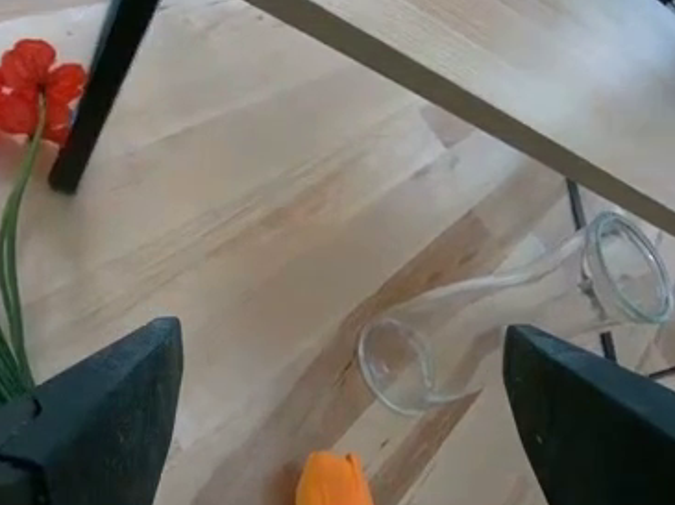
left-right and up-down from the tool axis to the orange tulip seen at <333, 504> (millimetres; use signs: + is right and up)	[4, -131]
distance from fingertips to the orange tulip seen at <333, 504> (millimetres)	166
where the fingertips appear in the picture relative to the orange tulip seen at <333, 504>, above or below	above
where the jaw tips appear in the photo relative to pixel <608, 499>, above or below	above
